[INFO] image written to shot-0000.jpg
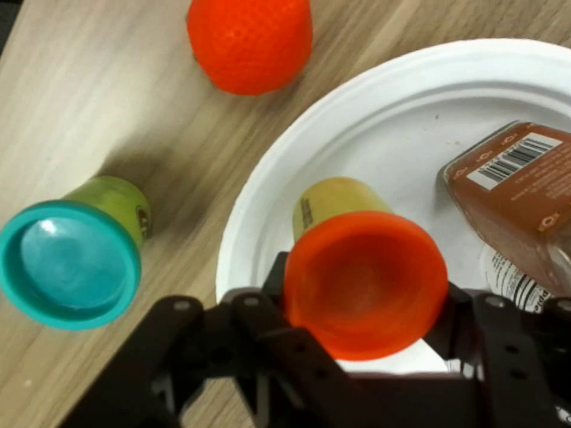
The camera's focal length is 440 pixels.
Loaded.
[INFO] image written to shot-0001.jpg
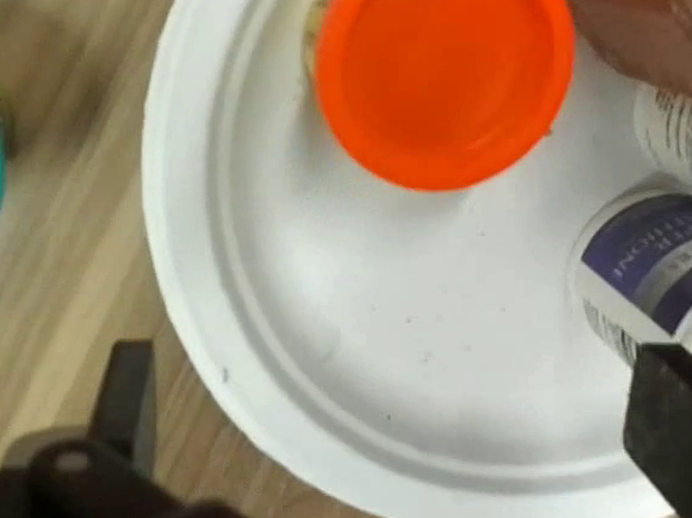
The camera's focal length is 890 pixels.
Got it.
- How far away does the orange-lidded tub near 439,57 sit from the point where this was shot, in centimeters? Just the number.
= 17.7
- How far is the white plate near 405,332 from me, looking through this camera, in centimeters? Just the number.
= 25.9
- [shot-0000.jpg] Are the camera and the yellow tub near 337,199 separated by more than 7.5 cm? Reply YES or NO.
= YES
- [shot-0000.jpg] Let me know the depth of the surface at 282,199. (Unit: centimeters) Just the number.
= 18.8
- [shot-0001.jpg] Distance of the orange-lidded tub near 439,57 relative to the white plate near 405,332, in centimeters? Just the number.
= 10.2
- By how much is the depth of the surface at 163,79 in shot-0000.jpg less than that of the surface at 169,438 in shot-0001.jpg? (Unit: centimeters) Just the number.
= 7.8
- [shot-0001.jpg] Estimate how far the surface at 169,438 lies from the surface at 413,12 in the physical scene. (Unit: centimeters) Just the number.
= 15.0
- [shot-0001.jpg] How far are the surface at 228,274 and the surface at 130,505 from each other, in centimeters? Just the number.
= 12.6
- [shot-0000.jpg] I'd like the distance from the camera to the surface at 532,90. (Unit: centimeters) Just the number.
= 17.7
